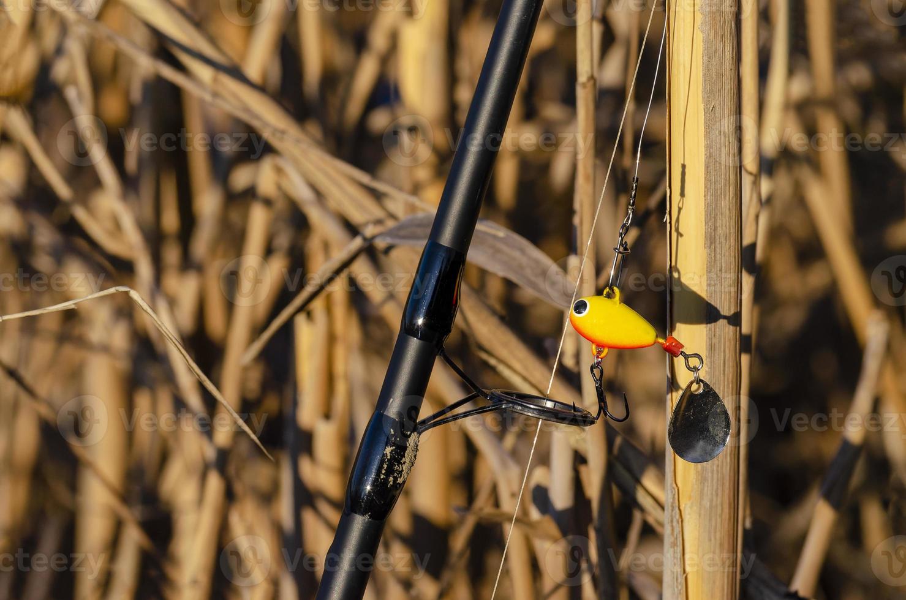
Compute the depth of the fishing lure at (634, 331) in camera coordinates. Measure in millimeters. Answer in JSON. -> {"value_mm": 179}
Compute the depth of the treble hook at (603, 397) in camera coordinates. Measure in millimeters. Answer in JSON. -> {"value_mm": 187}
Compute the depth of the spot at pixel (381, 461) in camera coordinates. Measure in millimeters. Answer in JSON. -> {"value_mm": 165}
Compute the depth of the spot at pixel (701, 204) in camera coordinates. Measure in millimeters. Answer in JSON. -> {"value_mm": 203}
Compute the depth of the spot at pixel (730, 313) in camera coordinates. Measure in millimeters. Answer in JSON. -> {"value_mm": 207}
Compute the depth of the yellow lure body at (611, 324) in camera coordinates. Measure in millimeters. Answer in JSON. -> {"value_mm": 178}
What's the camera's distance to the spot at pixel (721, 119) (millimeters)? Answer in JSON. -> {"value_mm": 202}
